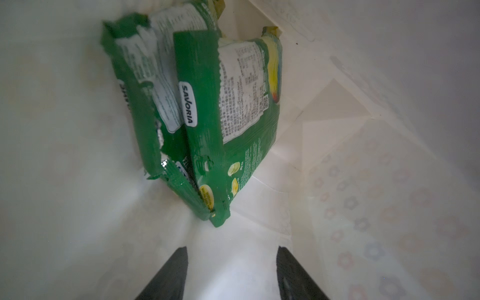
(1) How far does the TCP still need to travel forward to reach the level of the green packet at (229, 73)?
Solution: 5.4 centimetres
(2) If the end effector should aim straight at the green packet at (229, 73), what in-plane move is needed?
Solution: 0.0 centimetres to the left and 8.6 centimetres up
